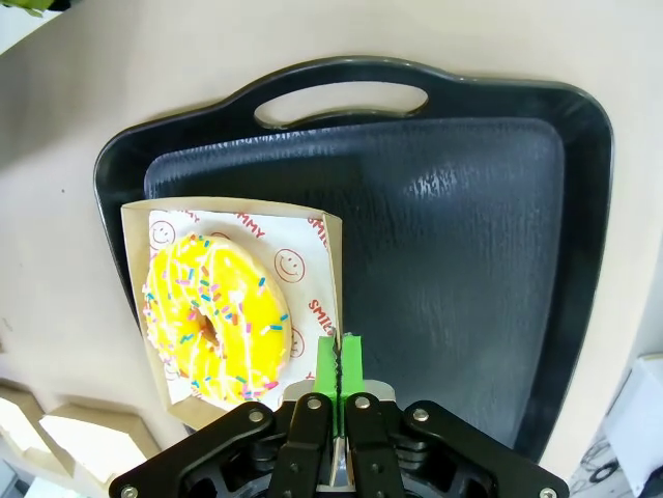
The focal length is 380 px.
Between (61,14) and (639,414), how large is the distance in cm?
210.4

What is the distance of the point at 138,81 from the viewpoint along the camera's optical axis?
0.606 ft

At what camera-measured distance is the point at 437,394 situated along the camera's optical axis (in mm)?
255

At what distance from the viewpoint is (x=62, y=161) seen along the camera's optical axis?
20.8 centimetres

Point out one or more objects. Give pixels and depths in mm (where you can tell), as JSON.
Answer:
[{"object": "cardboard box", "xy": [303, 267], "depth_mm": 159}, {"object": "yellow-glazed donut", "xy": [211, 316]}, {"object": "black tray", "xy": [447, 240], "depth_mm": 207}]

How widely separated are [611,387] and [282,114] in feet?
1.12

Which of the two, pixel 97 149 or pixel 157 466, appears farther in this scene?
pixel 97 149

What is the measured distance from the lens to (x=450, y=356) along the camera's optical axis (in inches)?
9.47

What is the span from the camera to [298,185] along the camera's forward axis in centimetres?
20.1

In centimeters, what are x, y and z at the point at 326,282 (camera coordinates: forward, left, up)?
(16.1, 0.2, -1.1)

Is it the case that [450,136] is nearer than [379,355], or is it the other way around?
[450,136]

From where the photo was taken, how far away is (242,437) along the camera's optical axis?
8.9 cm

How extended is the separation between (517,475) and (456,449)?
0.057 ft

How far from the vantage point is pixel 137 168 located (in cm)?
19.5

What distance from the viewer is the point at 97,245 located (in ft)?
0.76

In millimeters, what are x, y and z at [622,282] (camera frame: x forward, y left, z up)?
(214, -210, -18)

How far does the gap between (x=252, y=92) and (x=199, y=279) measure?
0.285 feet
